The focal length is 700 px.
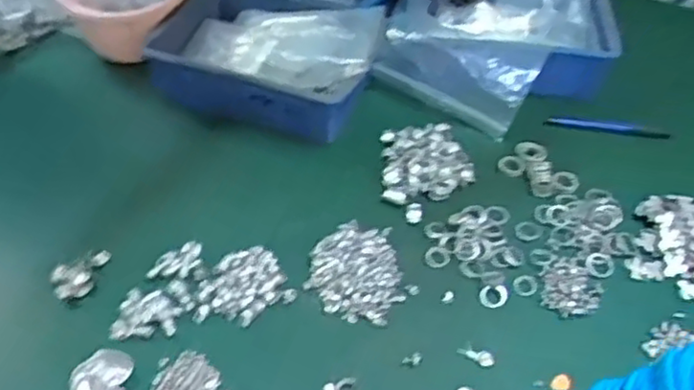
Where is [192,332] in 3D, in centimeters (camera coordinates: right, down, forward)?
(-13.3, 11.8, 60.7)

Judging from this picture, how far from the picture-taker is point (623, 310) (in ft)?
2.10

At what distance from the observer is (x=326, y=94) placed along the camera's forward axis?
0.81m

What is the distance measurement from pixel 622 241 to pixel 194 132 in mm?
455

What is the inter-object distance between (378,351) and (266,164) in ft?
0.82

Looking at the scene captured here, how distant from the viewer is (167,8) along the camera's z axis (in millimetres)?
824

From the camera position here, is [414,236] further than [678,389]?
Yes

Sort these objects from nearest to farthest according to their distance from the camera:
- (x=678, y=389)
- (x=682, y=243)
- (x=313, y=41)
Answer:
(x=678, y=389) → (x=682, y=243) → (x=313, y=41)

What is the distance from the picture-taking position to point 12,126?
2.720 feet

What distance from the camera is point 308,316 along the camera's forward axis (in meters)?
0.62

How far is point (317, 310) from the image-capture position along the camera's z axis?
0.63m

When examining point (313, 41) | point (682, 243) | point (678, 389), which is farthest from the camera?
point (313, 41)

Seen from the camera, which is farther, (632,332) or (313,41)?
(313,41)

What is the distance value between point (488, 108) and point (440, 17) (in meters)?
0.19

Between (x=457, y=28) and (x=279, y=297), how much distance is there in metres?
0.49

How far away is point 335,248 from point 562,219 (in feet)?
0.77

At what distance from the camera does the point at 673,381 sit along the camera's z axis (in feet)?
1.04

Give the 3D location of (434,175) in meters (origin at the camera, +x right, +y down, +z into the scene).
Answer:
(0.091, -0.020, 0.737)

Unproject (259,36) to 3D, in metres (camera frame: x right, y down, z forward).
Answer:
(-0.100, -0.181, 0.806)

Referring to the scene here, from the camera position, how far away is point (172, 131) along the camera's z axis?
76.8 cm

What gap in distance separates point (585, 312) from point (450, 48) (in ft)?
1.12

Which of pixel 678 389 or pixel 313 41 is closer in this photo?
pixel 678 389

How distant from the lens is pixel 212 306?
0.62m
